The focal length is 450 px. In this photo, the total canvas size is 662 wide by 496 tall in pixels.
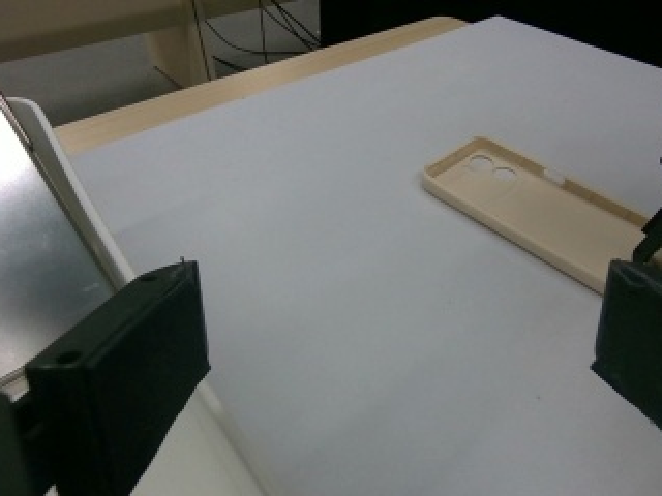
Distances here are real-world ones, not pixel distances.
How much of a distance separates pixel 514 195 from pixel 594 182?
69 millimetres

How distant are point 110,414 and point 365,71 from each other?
469 millimetres

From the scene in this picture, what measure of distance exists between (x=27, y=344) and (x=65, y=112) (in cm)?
189.9

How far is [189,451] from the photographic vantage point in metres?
0.198

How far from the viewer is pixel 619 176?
333mm

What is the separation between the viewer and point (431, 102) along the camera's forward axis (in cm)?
42.4

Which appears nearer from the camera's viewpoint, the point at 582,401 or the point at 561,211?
the point at 582,401

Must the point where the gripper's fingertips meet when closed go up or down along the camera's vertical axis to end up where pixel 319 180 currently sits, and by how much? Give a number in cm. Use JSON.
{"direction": "up", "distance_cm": 5.8}

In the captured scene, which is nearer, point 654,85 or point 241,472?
point 241,472

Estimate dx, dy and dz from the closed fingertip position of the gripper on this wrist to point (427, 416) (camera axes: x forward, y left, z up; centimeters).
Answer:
(9.2, -2.6, -7.0)

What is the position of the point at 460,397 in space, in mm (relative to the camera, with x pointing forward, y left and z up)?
(210, -62, -72)

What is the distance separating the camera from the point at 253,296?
258 millimetres

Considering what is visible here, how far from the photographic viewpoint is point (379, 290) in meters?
0.260

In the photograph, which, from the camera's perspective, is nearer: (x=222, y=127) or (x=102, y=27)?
(x=222, y=127)

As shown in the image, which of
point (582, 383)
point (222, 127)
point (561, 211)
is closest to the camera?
point (582, 383)

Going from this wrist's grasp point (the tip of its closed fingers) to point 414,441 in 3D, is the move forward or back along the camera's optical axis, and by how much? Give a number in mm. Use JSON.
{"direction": "forward", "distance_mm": 84}

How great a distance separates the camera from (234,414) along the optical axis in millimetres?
208

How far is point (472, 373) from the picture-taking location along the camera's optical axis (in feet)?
0.720

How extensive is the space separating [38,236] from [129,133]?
233 millimetres

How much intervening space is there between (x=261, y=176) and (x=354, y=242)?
0.326 ft

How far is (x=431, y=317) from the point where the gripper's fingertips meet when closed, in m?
0.141

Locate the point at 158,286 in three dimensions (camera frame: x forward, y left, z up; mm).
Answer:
(84, 31, -7)

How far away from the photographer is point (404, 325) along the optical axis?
0.791 feet

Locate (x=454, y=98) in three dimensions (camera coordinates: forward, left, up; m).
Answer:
(0.429, -0.121, 0.146)

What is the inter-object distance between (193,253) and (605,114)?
384mm

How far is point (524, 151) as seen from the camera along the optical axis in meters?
0.359

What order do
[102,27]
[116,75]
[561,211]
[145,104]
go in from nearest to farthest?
[561,211] → [145,104] → [102,27] → [116,75]
